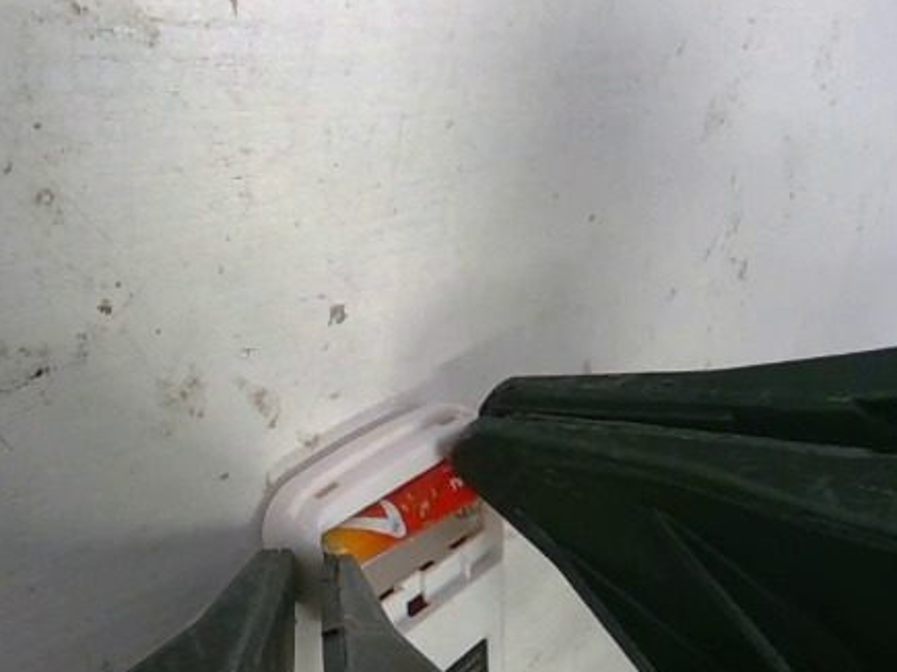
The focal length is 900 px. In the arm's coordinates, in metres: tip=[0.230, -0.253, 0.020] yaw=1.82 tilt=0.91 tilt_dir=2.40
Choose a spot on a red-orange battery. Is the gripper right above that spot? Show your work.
Red-orange battery: at (432, 497)
Going straight down, the gripper lands at: (262, 543)
Gap right in the picture ≈ 0.038 m
Gap up in the picture ≈ -0.002 m
Picture right, in the arm's axes = (cos(yaw), sin(yaw)) = (cos(1.82), sin(1.82)) = (-0.247, 0.969)
Picture up, in the arm's axes = (-sin(yaw), cos(yaw)) = (-0.969, -0.247)
Move = gap right × picture right + gap up × picture up = 0.038 × (-0.247, 0.969) + (-0.002) × (-0.969, -0.247) = (-0.007, 0.037) m
Goal = tip + move = (0.230, -0.253) + (-0.007, 0.037) = (0.223, -0.216) m
Length of the move = √((-0.007)² + 0.037²) = 0.038 m
Lined up (within 0.02 m)? 0.038 ≥ 0.02, so no
